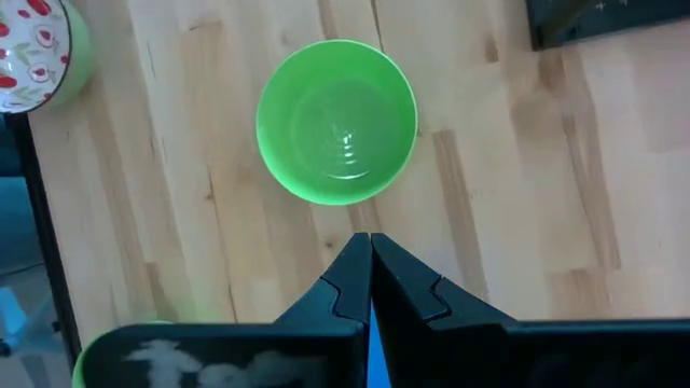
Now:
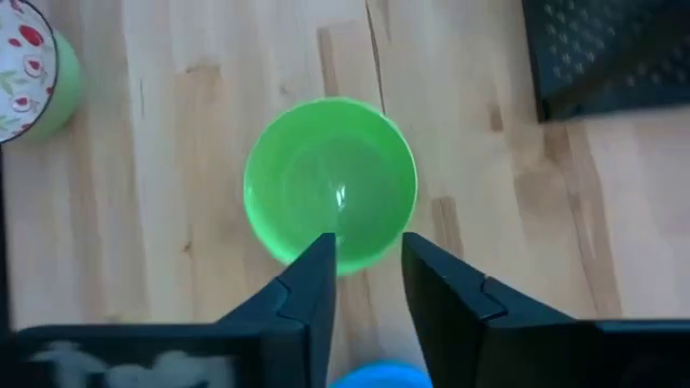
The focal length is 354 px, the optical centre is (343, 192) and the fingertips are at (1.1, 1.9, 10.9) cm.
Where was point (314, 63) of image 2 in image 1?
[311, 9]
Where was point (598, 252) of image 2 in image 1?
[592, 173]
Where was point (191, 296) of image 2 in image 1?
[219, 241]
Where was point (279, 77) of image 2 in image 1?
[279, 27]
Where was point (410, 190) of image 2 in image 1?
[411, 125]
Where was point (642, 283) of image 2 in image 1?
[633, 202]
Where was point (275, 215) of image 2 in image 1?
[289, 158]
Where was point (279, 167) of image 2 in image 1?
[288, 113]
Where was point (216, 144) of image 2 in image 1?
[226, 98]
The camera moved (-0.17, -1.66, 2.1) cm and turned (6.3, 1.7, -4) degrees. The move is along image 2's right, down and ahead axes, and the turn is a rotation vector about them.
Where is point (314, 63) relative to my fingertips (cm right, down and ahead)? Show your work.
Match in image 1: (311, 9)
Lens distortion: small
Corrected for the turn = (311, 9) rotated by (-6.3, -1.7, 4) degrees = (313, 53)
Shift in y = 53 − 63 = -10 px
Pixels from centre = 53 − 192 = -139 px
Depth = (focal length × move down − pixels from centre × move ahead) ÷ shift = (354 × (-1.66) − (-139) × 2.1) ÷ (-10) = (-587.64 − (-291.9)) ÷ (-10) = -295.74 ÷ (-10) = 29.6 cm
Right of the camera = (x − centre x) × depth ÷ focal length = (314 − 343) × 29.6 ÷ 354 = -2.4 cm
Down from the camera = (y − centre y) × depth ÷ focal length = (63 − 192) × 29.6 ÷ 354 = -10.8 cm
Offset = (right, down, depth) − fingertips = (-2.4, -10.8, 29.6) − (1.1, 1.9, 10.9) = (-3.5, -12.7, 18.7) cm
Between the fingers? no
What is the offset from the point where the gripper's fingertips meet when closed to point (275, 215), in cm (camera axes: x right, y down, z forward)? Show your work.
Match in image 1: (289, 158)
Lens distortion: small
Corrected for the turn = (289, 158) rotated by (-6.3, -1.7, 4) degrees = (280, 193)
Shift in y = 193 − 215 = -22 px
Pixels from centre = 193 − 192 = 1 px
Depth = (focal length × move down − pixels from centre × move ahead) ÷ shift = (354 × (-1.66) − 1 × 2.1) ÷ (-22) = (-587.64 − 2.1) ÷ (-22) = -589.74 ÷ (-22) = 26.8 cm
Right of the camera = (x − centre x) × depth ÷ focal length = (275 − 343) × 26.8 ÷ 354 = -5.1 cm
Down from the camera = (y − centre y) × depth ÷ focal length = (215 − 192) × 26.8 ÷ 354 = 1.7 cm
Offset = (right, down, depth) − fingertips = (-5.1, 1.7, 26.8) − (1.1, 1.9, 10.9) = (-6.2, -0.2, 15.9) cm
Between the fingers? no
